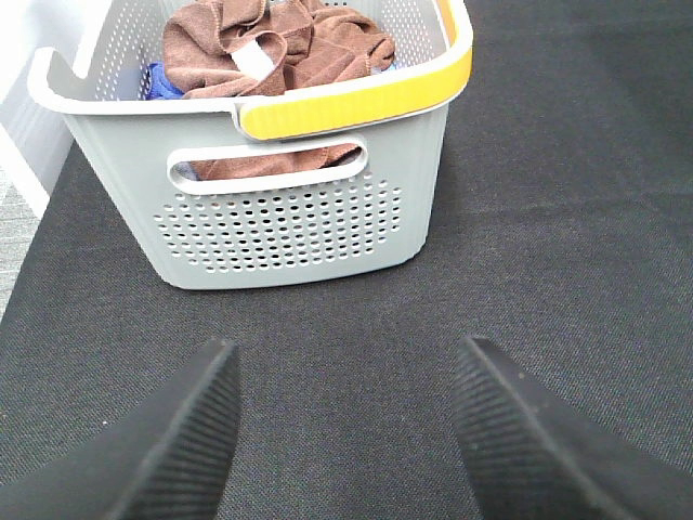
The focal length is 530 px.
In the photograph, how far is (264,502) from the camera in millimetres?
332

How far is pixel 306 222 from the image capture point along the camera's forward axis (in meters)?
0.379

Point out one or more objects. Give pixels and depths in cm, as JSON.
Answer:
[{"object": "towel", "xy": [271, 43], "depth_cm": 47.1}, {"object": "grey perforated basket", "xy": [292, 228], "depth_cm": 38.3}]

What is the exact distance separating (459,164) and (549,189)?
86 mm

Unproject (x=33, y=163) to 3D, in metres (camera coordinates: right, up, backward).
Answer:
(-0.344, 0.081, -0.595)

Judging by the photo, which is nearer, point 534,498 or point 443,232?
point 534,498

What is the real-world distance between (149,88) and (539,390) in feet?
1.658

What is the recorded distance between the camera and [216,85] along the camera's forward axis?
0.439m

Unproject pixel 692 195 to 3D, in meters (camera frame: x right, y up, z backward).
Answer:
(0.310, 0.036, -0.481)

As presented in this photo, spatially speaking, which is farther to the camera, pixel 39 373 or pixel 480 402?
pixel 39 373

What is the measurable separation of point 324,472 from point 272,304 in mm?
136

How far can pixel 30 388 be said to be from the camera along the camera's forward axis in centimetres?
39.0

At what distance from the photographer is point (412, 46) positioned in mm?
492

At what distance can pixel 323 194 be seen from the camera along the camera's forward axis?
14.16 inches

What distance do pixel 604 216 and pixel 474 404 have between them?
1.374 ft

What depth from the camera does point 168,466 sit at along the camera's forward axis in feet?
0.257

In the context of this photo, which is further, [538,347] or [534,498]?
[538,347]

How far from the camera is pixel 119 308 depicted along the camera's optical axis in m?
0.432
